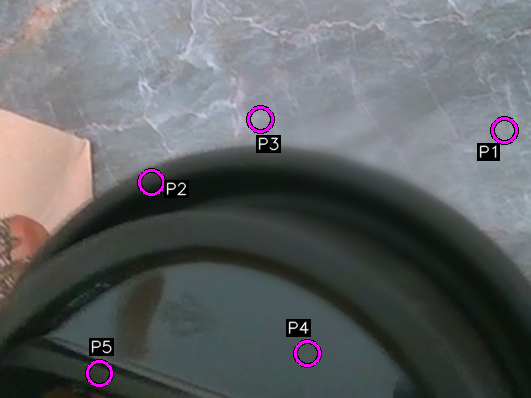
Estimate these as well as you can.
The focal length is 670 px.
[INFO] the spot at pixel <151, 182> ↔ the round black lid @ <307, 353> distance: 1.6 in
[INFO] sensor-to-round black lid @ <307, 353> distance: 3.1 in
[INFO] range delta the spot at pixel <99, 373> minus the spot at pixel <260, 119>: -4.9 in
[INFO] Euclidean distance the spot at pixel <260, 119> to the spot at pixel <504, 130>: 2.9 in
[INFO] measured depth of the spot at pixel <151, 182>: 4.1 in
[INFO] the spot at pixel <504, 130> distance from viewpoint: 7.1 in
